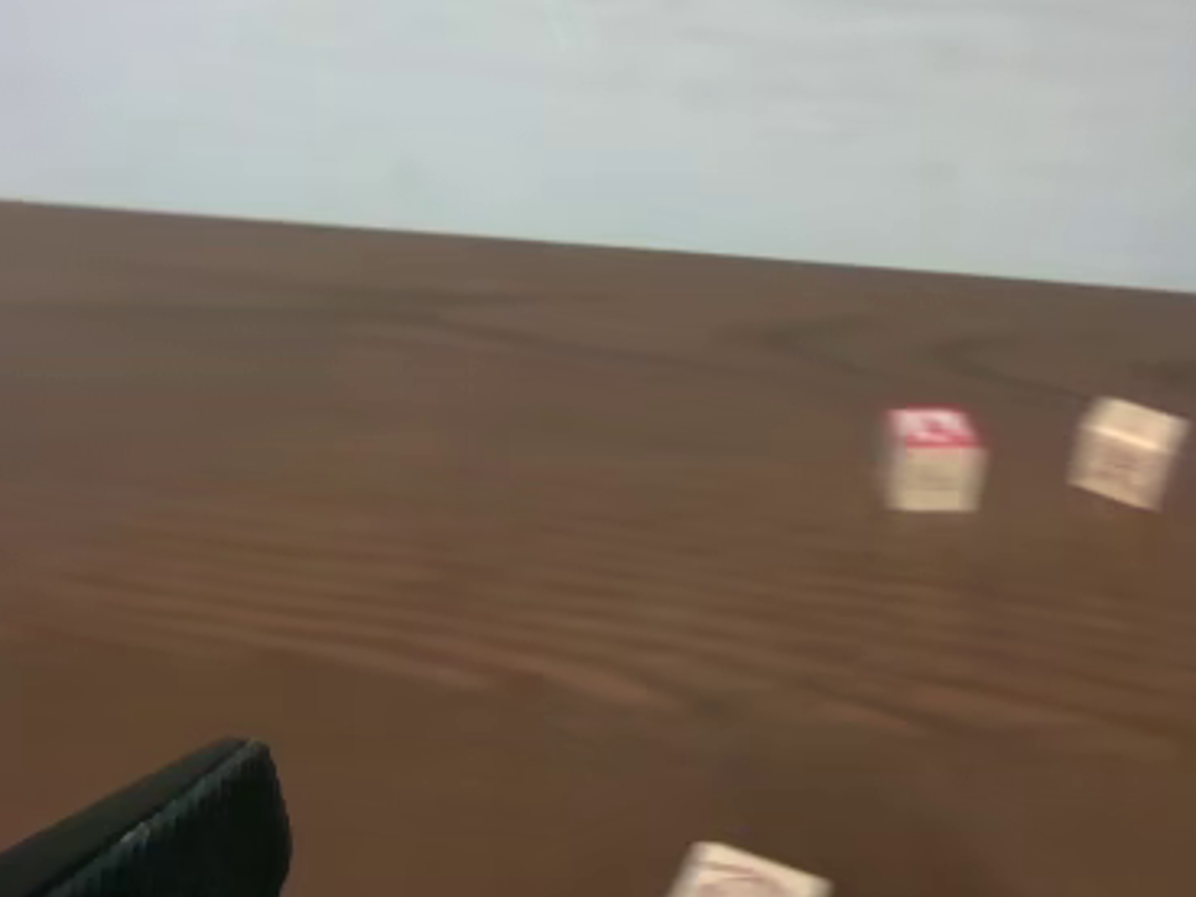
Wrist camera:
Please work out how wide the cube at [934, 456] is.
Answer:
It measures about 1.5 inches.
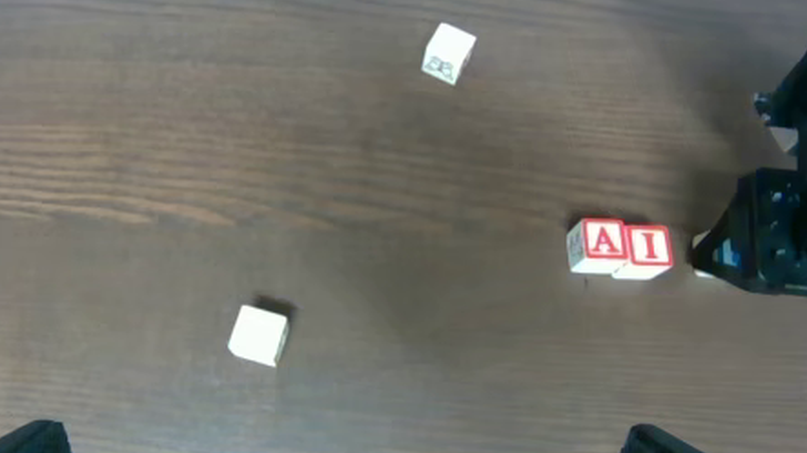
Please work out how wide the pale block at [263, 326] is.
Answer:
It measures about 1.3 inches.
